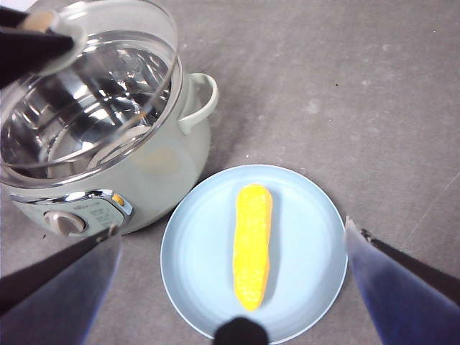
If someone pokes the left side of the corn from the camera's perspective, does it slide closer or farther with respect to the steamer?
farther
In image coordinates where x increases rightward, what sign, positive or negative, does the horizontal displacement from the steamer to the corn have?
positive
